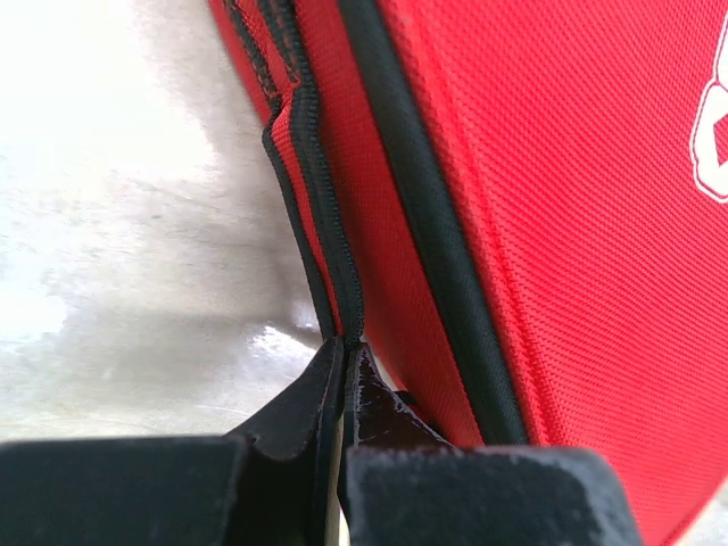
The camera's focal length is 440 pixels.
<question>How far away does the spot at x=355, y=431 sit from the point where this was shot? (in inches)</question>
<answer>3.0 in, roughly.</answer>
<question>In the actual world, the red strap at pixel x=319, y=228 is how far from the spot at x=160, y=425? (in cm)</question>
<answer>approx 9.8 cm</answer>
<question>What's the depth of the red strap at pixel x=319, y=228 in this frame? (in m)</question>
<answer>Estimated at 0.132 m.</answer>
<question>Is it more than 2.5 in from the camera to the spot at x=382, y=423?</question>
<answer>yes</answer>
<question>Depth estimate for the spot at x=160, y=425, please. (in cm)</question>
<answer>Roughly 16.2 cm from the viewpoint.</answer>
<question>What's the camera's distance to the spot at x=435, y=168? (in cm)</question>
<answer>Approximately 8.6 cm.</answer>
